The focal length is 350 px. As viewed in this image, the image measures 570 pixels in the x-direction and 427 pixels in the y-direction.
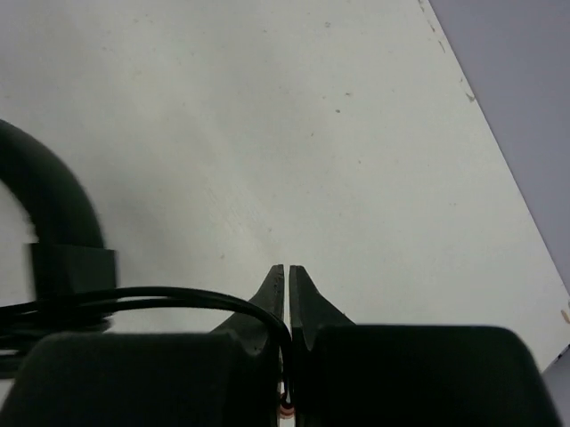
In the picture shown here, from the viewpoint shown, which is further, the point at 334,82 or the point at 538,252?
the point at 538,252

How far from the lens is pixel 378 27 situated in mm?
462

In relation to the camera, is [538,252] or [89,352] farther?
[538,252]

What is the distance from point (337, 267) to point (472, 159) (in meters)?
0.264

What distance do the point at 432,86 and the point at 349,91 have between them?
132 millimetres

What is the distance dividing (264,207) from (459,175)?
0.295 metres

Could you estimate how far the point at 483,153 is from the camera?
521 mm

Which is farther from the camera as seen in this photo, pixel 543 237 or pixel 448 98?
pixel 543 237

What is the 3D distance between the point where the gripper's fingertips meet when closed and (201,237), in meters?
0.267

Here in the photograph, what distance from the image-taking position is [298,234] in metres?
0.432

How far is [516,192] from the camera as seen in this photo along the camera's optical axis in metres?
0.542

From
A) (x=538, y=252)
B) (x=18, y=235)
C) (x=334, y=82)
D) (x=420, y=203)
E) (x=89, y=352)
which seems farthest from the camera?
(x=538, y=252)

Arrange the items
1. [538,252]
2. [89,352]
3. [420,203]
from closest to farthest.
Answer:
1. [89,352]
2. [420,203]
3. [538,252]

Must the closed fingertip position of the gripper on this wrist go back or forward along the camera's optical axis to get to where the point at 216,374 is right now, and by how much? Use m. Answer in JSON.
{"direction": "back", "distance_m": 0.117}

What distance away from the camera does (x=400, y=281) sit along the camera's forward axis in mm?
479

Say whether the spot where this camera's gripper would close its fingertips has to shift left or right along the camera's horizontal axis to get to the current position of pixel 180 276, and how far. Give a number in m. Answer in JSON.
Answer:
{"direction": "left", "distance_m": 0.120}

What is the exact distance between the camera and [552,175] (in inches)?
19.22

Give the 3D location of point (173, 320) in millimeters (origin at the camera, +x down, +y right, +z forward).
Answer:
(117, -130, 389)

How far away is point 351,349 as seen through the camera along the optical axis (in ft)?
0.109

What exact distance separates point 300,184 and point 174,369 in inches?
15.91

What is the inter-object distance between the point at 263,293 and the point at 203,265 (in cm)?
30.3

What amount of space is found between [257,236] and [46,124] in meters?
0.246

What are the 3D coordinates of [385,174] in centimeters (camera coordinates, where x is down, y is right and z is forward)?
(-5.5, 12.8, 46.9)

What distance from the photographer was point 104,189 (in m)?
0.365

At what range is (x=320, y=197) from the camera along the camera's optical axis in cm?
44.0

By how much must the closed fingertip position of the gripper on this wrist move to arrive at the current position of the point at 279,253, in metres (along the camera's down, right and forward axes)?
(0.022, -0.010, 0.277)

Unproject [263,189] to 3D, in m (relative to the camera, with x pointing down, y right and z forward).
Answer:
(-0.032, -0.031, 0.417)
